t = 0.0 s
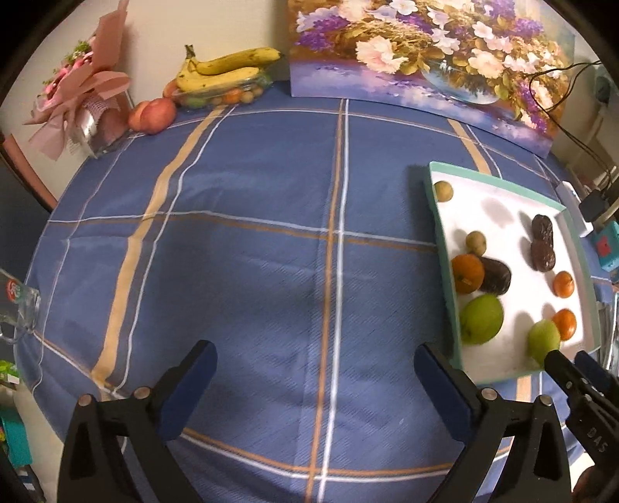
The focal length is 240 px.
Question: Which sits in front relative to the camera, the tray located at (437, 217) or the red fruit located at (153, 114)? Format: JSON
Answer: {"result": "tray"}

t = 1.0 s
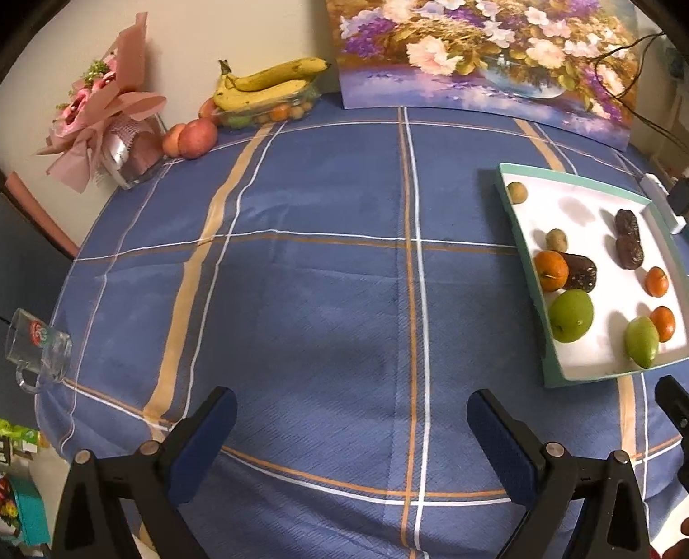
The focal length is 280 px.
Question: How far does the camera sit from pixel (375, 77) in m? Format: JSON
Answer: {"result_m": 0.359}

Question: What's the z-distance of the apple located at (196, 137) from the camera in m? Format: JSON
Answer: {"result_m": 0.382}

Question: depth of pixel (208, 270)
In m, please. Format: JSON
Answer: {"result_m": 0.267}

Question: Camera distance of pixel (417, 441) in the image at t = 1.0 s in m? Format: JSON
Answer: {"result_m": 0.160}

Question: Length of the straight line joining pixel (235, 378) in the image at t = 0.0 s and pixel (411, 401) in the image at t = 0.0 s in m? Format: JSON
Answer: {"result_m": 0.141}

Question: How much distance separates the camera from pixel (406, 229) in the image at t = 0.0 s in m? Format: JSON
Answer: {"result_m": 0.221}

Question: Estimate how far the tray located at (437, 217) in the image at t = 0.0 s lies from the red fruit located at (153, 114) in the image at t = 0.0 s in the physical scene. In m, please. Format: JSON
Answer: {"result_m": 0.481}

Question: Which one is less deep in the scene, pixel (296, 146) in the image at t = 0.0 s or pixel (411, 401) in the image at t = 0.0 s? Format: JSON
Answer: {"result": "pixel (411, 401) in the image at t = 0.0 s"}

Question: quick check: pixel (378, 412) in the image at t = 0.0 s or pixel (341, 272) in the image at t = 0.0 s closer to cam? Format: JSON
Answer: {"result": "pixel (378, 412) in the image at t = 0.0 s"}

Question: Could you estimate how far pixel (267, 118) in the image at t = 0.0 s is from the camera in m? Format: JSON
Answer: {"result_m": 0.306}

